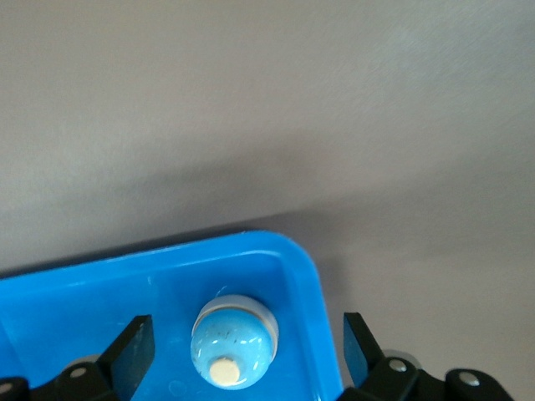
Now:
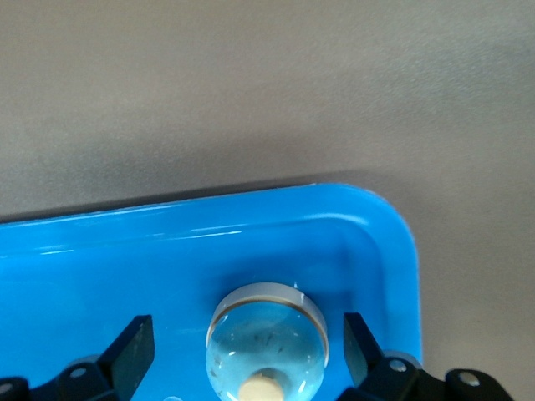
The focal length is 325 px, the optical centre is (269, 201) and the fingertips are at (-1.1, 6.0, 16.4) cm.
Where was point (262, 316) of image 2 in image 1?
[224, 319]
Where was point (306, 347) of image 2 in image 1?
[256, 338]
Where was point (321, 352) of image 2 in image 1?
[269, 341]
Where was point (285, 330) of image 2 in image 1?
[239, 328]
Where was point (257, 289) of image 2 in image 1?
[222, 300]
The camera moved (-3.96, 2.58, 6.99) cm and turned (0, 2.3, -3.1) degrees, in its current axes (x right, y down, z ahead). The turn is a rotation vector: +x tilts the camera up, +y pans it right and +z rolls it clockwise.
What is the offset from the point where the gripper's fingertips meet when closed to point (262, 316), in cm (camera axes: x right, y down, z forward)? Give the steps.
Same point in image 1: (224, 319)
Lens distortion: small
Without the rotation = (224, 319) rotated by (0, -2.3, 3.1) degrees = (204, 317)
Shift in x = 204 - 262 = -58 px
Pixels from centre = 204 - 269 = -65 px
Depth = (focal length · move right - pixels from centre · move ahead) / shift = (325 · (-3.96) - (-65) · 6.99) / (-58) = (-1287 - (-454.35)) / (-58) = -832.65 / (-58) = 14.4 cm
Right of the camera = (x - centre x) · depth / focal length = (262 - 269) · 14.4 / 325 = -0.3 cm
Down from the camera = (y - centre y) · depth / focal length = (316 - 201) · 14.4 / 325 = 5.1 cm
From the fingertips = (right, down, depth) - fingertips = (-0.3, 5.1, 14.4) - (-1.1, 6.0, 16.4) = (0.8, -0.9, -2.0) cm
Would closing now pinch that exact spot? maybe
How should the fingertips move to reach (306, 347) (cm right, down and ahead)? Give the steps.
Same point in image 1: (256, 338)
Lens distortion: small
Without the rotation = (256, 338) rotated by (0, -2.3, 3.1) degrees = (235, 337)
Shift in x = 235 - 306 = -71 px
Pixels from centre = 235 - 269 = -34 px
Depth = (focal length · move right - pixels from centre · move ahead) / shift = (325 · (-3.96) - (-34) · 6.99) / (-71) = (-1287 - (-237.66)) / (-71) = -1049.34 / (-71) = 14.8 cm
Right of the camera = (x - centre x) · depth / focal length = (306 - 269) · 14.8 / 325 = 1.7 cm
Down from the camera = (y - centre y) · depth / focal length = (347 - 201) · 14.8 / 325 = 6.6 cm
From the fingertips = (right, down, depth) - fingertips = (1.7, 6.6, 14.8) - (-1.1, 6.0, 16.4) = (2.8, 0.6, -1.6) cm
Would closing now pinch that exact spot? maybe
